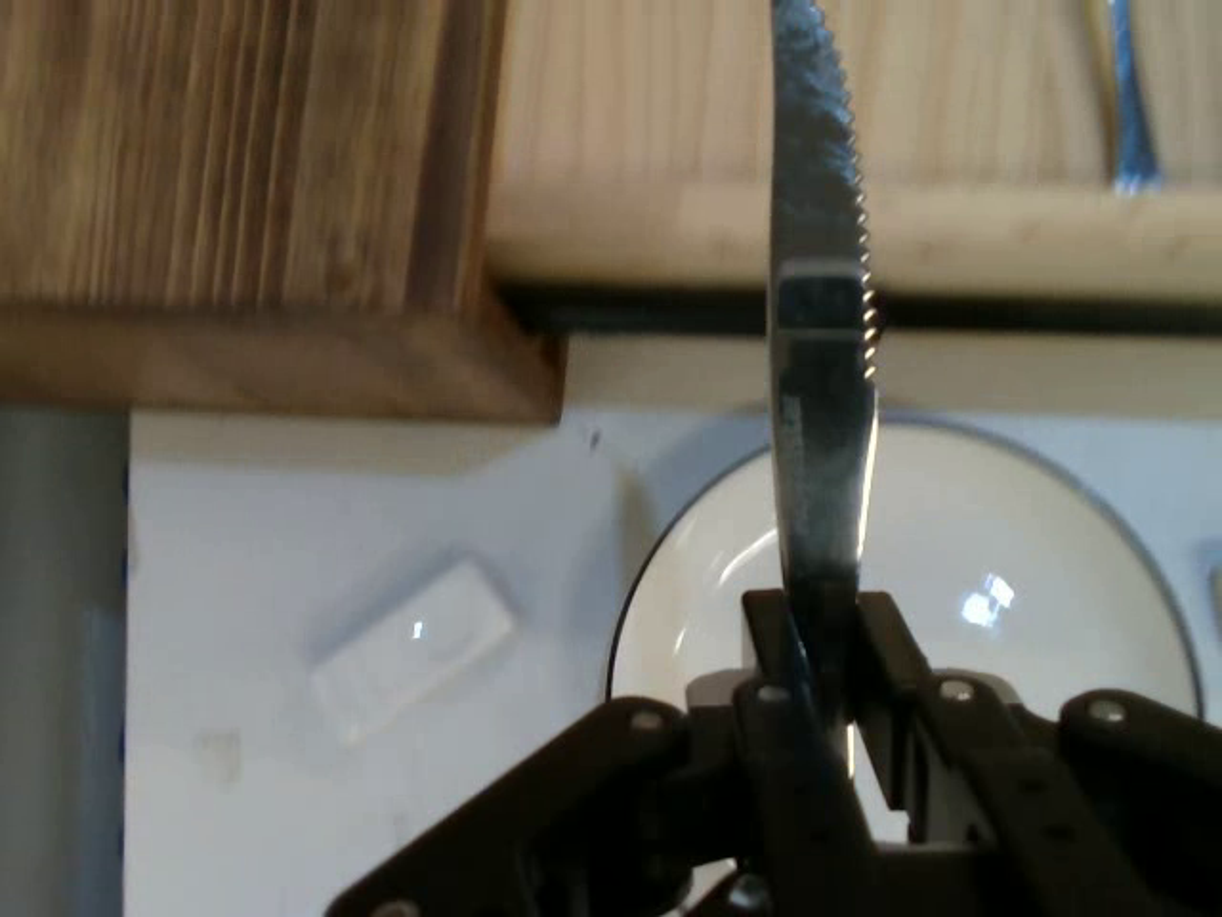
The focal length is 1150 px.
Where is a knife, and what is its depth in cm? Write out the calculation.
Location: (821, 316)
Opposite edges: (772, 368), (873, 368)
Size in pixels = 873 - 772 = 101 px
Actual size ~ 1.4 cm
Distance = focal length * actual size / size in pixels = 1150 * 1.4 / 101 = 15.9 cm
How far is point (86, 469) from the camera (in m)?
0.763
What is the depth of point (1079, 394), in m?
0.403
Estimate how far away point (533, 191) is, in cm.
32.6
